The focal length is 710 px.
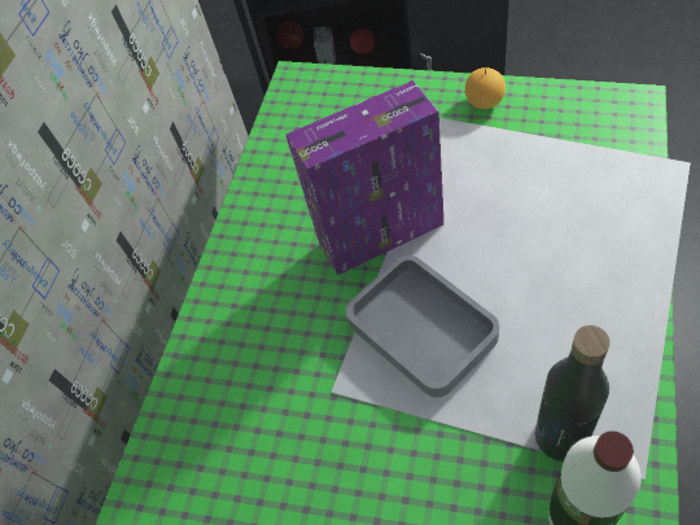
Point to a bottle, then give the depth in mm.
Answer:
(594, 489), 579 mm

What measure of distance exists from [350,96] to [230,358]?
471mm

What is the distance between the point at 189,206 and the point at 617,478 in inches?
32.72

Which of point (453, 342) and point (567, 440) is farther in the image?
point (453, 342)

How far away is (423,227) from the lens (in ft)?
3.081

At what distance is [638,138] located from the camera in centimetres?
99.7

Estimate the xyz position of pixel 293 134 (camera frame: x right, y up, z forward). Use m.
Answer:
(-0.062, 0.142, 0.793)

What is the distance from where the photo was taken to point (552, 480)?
2.459ft

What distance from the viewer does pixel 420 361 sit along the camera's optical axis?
84.6 cm

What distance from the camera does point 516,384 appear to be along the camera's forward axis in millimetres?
815

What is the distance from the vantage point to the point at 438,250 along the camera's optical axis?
935 millimetres

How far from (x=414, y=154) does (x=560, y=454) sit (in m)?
0.374

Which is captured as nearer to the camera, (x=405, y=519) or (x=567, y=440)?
(x=567, y=440)

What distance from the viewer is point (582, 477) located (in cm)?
58.5

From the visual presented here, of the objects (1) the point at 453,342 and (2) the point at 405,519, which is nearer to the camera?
(2) the point at 405,519

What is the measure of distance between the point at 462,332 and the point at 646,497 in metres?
0.276

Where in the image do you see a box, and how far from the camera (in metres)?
[371,175], 0.814 metres

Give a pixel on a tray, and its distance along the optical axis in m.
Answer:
[423, 324], 0.873 m

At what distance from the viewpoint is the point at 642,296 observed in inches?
33.61

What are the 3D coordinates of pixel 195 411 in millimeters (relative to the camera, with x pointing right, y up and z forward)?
(-184, -178, 859)
